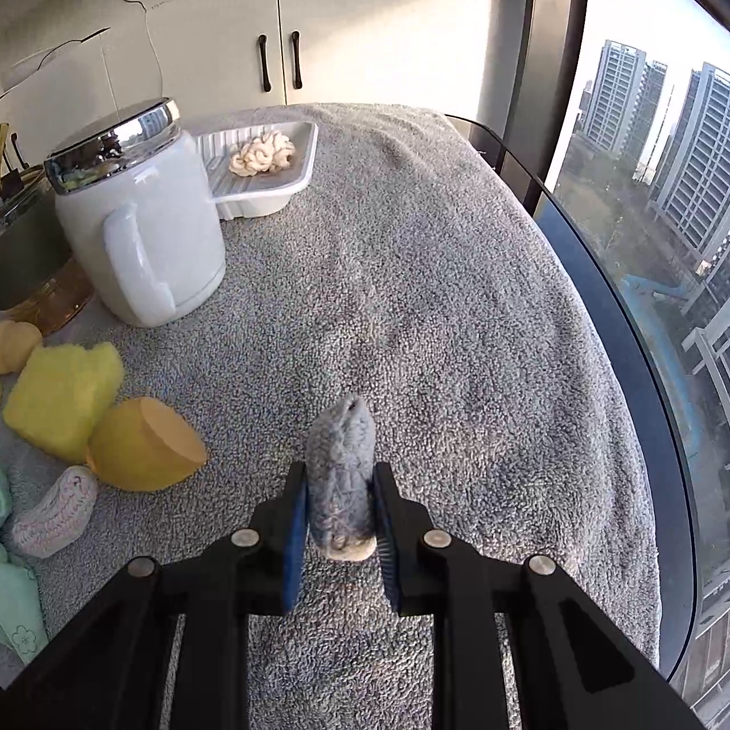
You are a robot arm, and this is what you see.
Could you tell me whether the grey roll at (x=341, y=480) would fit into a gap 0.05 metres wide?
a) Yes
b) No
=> a) Yes
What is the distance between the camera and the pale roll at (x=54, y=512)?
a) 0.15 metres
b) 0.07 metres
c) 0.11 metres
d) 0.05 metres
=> c) 0.11 metres
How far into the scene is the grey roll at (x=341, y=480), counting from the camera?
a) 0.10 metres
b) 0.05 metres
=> a) 0.10 metres
